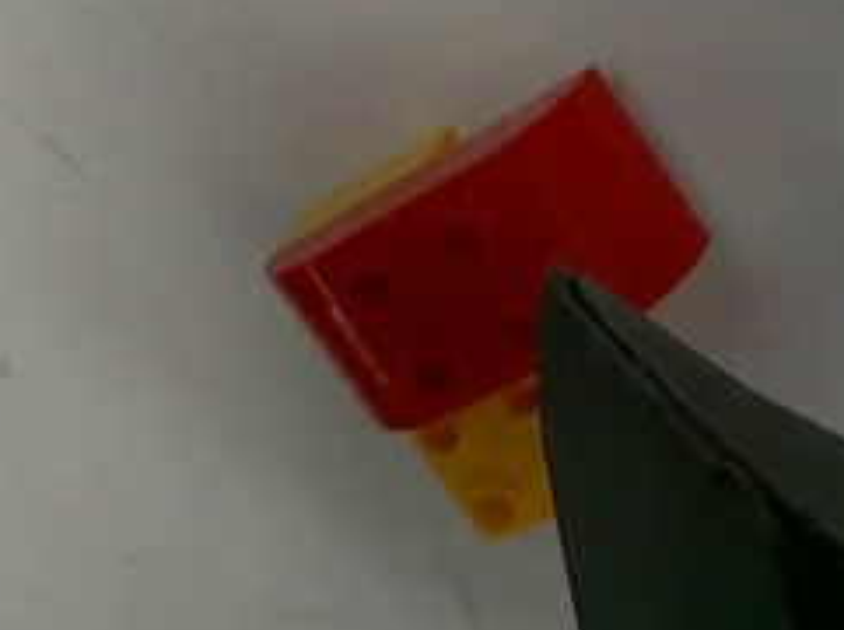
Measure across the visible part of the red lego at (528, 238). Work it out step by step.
True span ≈ 5.6 cm
Endpoints: (332, 356), (657, 162)
Span in pixels = √((657 - 332)² + (356 - 162)²) = 378 px
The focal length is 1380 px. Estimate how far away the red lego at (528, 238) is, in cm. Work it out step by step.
Depth = focal length · true span / span in pixels = 1380 · 5.6 / 378 = 20.4 cm
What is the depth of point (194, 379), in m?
0.268
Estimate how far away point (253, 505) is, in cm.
27.4
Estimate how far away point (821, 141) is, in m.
0.211
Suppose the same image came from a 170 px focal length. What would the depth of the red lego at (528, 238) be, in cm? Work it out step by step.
Depth = focal length · true span / span in pixels = 170 · 5.6 / 378 = 2.5 cm
